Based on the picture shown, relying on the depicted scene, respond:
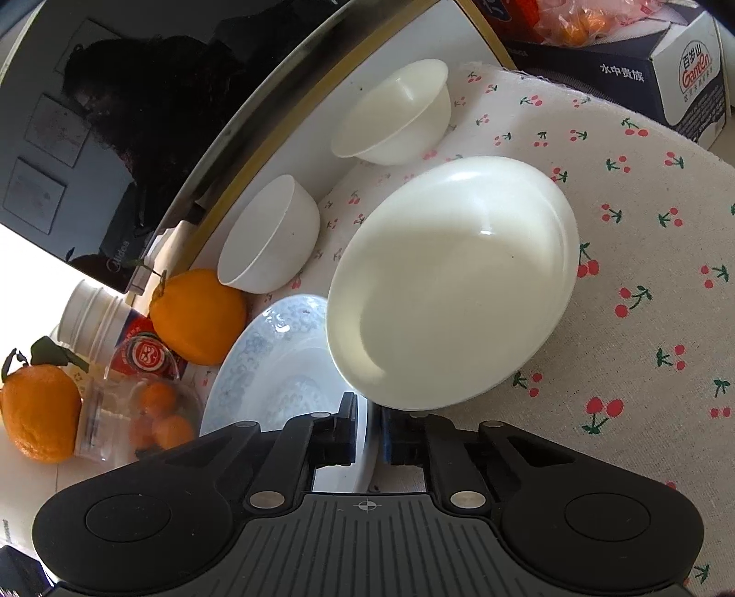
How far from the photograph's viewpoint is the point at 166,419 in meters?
0.275

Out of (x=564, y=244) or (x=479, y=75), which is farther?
(x=479, y=75)

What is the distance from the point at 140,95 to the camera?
18.3 cm

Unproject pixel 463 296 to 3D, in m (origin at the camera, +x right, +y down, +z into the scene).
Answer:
(0.047, -0.010, 0.167)

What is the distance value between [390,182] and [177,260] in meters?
0.249

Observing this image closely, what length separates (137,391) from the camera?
0.272 meters

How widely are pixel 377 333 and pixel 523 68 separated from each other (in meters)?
0.556

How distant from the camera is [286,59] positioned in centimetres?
20.6

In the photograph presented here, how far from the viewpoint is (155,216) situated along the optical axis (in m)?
0.253

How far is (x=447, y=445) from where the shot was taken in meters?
0.078

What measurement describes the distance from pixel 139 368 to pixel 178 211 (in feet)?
0.579

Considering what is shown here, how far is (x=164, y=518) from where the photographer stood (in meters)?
0.045

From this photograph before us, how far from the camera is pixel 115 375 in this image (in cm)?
29.0

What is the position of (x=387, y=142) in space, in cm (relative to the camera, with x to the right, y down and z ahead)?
(1.3, -11.7, 21.0)

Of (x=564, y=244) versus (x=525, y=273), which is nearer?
(x=564, y=244)

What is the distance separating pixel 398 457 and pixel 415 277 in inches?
4.19

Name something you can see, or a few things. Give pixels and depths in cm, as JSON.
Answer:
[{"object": "cream bowl", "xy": [455, 285], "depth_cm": 17.2}]

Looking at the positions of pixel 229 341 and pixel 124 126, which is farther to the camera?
pixel 229 341
